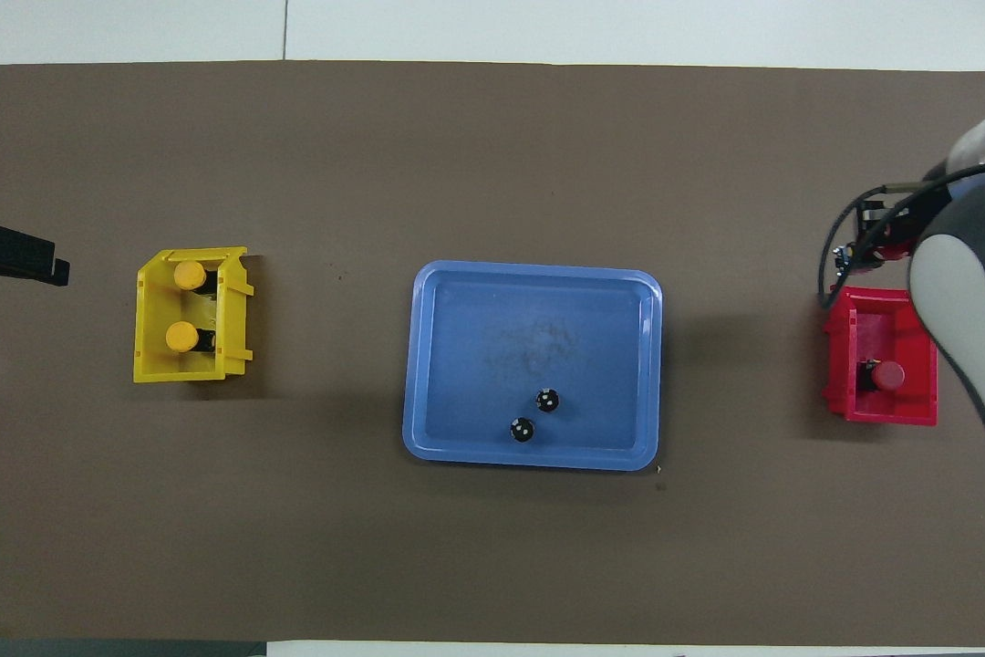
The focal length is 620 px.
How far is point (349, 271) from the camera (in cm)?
87.2
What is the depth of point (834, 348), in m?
0.840
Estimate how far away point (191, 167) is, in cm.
88.3
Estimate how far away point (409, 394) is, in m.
0.831
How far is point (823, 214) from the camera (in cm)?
87.7
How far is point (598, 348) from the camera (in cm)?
85.0
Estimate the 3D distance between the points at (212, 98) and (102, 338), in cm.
36.8
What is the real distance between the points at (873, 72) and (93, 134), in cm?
111.7
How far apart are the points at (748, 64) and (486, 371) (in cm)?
57.8
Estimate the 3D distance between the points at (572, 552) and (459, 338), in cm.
32.1
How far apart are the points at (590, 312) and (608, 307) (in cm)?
2.6
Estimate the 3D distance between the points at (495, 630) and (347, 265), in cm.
52.9
